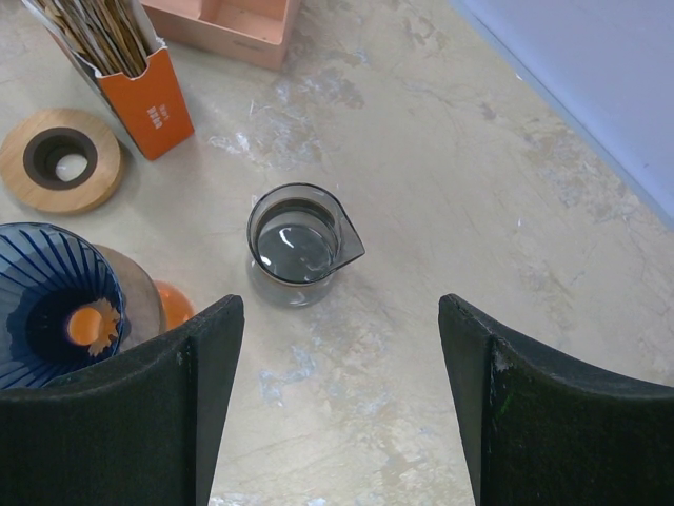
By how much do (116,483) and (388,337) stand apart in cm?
35.5

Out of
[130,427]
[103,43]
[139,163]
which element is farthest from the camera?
[139,163]

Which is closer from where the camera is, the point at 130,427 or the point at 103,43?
the point at 130,427

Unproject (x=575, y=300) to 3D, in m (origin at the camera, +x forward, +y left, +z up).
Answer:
(0.455, -0.257, -0.047)

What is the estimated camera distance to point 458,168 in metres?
0.463

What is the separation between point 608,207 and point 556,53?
193mm

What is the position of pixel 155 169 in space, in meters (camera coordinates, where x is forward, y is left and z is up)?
(0.408, 0.187, 0.088)

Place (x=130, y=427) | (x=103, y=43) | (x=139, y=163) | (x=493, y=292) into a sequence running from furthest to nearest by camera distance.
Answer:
(x=493, y=292) → (x=139, y=163) → (x=103, y=43) → (x=130, y=427)

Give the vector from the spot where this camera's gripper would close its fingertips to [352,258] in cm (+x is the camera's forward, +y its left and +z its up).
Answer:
(14.3, -0.7, 1.6)

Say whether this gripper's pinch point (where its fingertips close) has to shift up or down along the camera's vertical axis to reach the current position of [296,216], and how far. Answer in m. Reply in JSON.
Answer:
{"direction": "up", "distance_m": 0.048}

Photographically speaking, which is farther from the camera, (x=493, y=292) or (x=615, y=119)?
(x=615, y=119)

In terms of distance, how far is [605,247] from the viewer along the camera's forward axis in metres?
0.474

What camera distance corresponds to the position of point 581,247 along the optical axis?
1.540 ft

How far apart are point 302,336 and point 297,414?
0.072 metres

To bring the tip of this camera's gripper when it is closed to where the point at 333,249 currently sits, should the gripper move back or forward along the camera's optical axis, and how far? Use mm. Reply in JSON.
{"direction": "forward", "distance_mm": 164}

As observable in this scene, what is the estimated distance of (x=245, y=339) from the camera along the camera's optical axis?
1.283ft

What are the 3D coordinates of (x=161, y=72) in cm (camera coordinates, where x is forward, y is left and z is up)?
(31.0, 13.8, 14.1)

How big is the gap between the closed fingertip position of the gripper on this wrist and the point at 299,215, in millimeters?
187

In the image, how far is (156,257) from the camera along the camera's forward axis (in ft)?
1.285

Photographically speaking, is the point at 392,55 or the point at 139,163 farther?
the point at 392,55

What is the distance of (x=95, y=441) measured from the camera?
6.2cm

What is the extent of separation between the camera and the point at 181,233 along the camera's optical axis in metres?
0.400

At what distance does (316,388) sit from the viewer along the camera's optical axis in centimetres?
39.3

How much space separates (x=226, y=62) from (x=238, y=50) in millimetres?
22

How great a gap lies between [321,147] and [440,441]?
0.322 m

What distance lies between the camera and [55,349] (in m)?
0.246

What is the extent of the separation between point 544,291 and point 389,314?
0.179m
